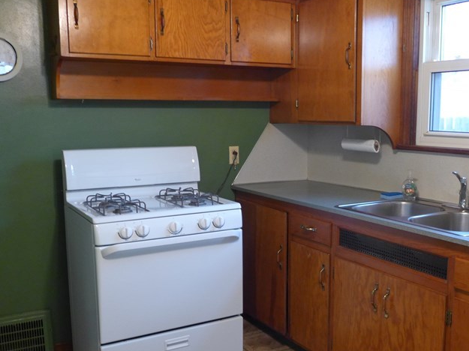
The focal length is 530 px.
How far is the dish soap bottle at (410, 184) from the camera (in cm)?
300.1
